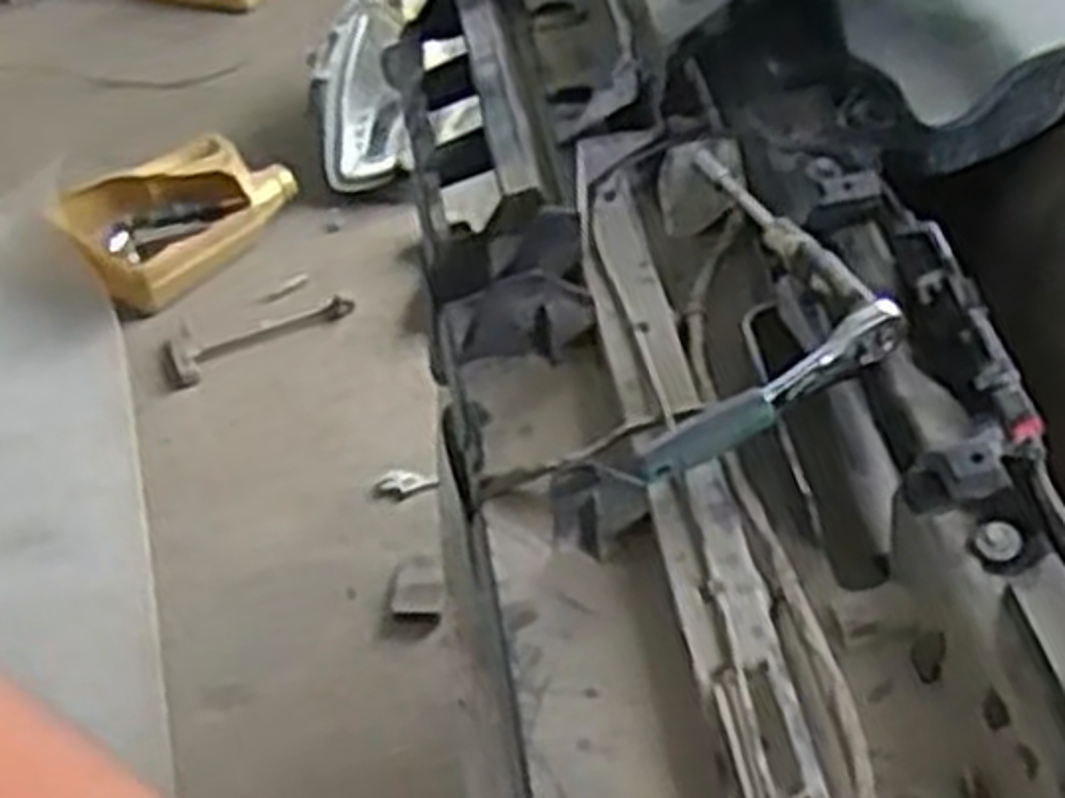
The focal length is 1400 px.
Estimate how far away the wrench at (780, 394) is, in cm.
65.5
